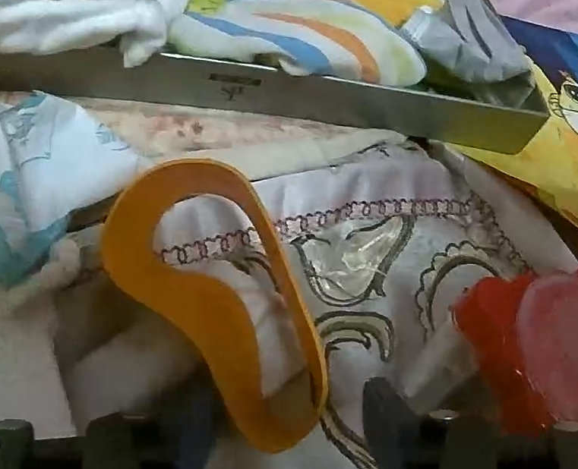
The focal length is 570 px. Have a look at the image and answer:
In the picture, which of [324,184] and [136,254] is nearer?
[136,254]

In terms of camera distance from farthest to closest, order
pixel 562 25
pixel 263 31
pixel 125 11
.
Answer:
1. pixel 562 25
2. pixel 263 31
3. pixel 125 11

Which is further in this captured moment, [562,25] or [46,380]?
[562,25]

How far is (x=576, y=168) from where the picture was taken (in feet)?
1.16

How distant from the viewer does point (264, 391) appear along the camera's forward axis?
18.2 cm

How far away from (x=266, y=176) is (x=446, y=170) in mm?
106

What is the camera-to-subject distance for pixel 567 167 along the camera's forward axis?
0.35 m

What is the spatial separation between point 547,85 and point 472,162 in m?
0.18

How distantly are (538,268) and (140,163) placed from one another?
183mm

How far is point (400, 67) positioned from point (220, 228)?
13.2 cm

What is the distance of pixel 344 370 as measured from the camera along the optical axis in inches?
8.10

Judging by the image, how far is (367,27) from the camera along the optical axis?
277 millimetres

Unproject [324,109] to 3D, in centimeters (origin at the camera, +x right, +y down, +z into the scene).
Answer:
(1.7, -6.1, 27.4)

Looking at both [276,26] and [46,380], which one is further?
[276,26]

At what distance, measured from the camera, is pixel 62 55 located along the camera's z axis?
23.0 centimetres

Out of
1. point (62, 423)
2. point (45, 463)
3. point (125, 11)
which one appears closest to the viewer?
point (45, 463)

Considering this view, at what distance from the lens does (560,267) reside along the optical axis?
248 millimetres

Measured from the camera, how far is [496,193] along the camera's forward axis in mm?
281

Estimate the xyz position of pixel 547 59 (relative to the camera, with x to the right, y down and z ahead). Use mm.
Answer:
(219, -150, 434)

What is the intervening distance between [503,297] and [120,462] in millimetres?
141

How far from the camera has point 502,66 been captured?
11.78 inches

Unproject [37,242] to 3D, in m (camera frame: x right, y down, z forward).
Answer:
(-0.072, 0.002, 0.152)

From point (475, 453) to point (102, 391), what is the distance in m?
0.12
